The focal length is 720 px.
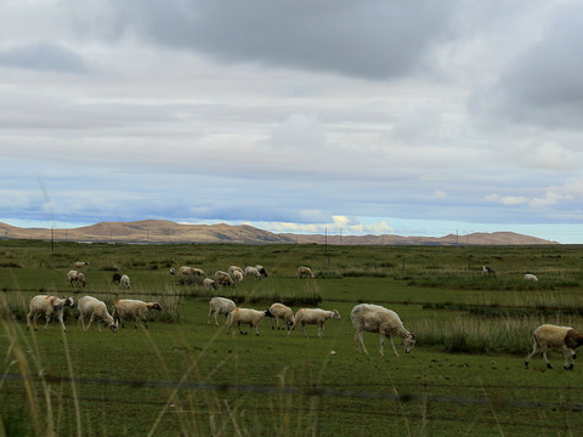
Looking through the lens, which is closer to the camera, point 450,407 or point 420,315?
point 450,407

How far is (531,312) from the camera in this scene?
22.4 metres

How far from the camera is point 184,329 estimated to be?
58.5 ft

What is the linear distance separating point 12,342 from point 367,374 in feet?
27.4

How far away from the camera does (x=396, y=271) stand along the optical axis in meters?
46.3

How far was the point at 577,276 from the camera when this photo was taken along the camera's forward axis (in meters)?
44.5

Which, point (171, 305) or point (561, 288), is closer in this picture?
point (171, 305)

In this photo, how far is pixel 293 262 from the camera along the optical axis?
186 feet

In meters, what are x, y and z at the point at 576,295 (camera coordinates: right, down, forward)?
(12.39, 3.36, 31.20)

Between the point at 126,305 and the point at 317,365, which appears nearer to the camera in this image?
the point at 317,365

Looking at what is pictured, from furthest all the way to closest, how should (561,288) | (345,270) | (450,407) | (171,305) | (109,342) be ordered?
(345,270) → (561,288) → (171,305) → (109,342) → (450,407)

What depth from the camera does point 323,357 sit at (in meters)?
13.3

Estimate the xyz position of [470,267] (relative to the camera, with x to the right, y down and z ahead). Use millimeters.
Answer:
(13260, 3646, 53149)

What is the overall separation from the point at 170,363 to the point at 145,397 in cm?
242

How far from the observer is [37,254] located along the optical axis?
63261mm

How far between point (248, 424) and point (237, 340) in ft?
27.8

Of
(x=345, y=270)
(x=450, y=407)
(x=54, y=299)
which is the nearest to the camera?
(x=450, y=407)

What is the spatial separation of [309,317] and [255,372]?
25.1 feet

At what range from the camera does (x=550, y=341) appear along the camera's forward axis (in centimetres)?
1368

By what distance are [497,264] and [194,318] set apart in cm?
4912

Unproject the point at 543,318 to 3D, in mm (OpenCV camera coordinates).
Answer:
(6843, 2722, 19478)

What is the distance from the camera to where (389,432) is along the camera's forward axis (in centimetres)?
772

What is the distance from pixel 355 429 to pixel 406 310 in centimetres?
1740
